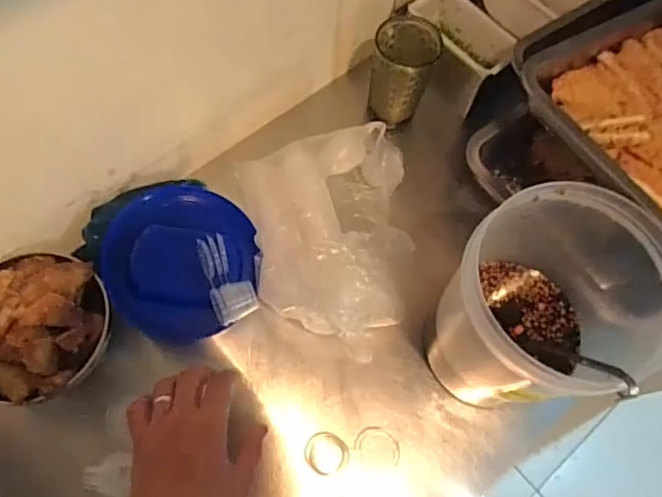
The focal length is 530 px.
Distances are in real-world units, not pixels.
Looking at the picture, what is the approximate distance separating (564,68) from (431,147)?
0.19 meters

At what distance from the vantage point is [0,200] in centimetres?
50.5

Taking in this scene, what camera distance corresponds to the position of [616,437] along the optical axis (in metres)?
1.47

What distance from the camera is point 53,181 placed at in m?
0.52

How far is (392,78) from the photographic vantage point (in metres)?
0.62

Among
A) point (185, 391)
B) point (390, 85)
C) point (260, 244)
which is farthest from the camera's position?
point (390, 85)

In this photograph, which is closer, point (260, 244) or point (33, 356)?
point (33, 356)

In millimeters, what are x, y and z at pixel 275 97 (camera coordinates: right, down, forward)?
(-67, -183, 648)

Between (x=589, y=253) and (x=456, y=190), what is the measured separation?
0.593ft

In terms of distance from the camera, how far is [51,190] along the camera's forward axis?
0.53 meters

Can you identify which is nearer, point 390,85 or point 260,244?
point 260,244

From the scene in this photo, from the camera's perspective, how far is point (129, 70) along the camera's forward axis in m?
0.51

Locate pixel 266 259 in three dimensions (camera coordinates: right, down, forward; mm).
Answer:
(-69, 12, 569)

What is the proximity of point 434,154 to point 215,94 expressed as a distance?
0.30 meters

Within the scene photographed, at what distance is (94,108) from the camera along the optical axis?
50.7cm

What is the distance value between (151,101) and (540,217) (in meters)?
0.44

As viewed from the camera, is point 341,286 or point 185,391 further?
point 341,286

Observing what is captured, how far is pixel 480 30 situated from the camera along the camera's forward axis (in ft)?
2.31

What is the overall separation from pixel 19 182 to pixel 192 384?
0.26 metres

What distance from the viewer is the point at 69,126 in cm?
50.2

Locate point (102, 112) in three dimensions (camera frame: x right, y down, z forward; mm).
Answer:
(-221, -131, 513)

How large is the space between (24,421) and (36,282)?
0.18 m

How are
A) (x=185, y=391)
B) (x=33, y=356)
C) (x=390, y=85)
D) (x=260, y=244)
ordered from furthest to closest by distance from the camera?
(x=390, y=85), (x=260, y=244), (x=33, y=356), (x=185, y=391)
